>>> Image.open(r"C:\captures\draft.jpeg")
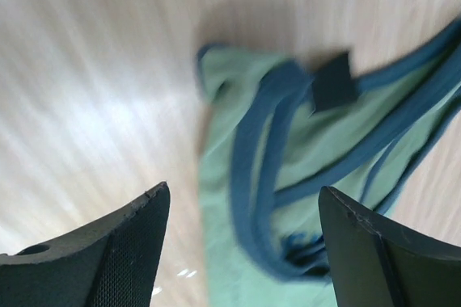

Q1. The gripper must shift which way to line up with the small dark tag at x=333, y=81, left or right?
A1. Right

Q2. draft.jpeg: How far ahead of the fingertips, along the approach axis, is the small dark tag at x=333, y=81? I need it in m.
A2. 0.090 meters

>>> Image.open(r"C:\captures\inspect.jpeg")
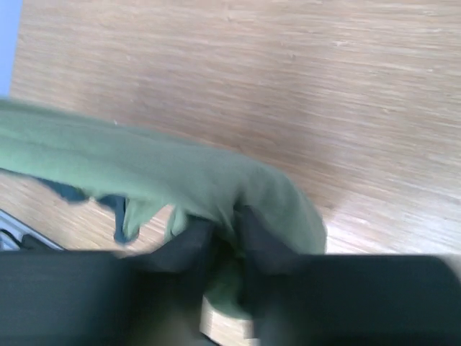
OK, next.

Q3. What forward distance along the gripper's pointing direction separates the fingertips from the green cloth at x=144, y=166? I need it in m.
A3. 0.013 meters

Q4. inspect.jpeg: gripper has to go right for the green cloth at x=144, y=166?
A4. No

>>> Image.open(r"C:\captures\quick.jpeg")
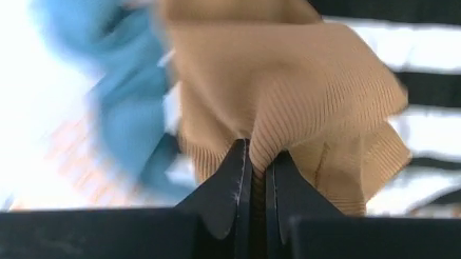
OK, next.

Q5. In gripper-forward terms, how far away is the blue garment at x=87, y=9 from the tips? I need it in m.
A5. 0.067 meters

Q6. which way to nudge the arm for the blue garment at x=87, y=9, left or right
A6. Left

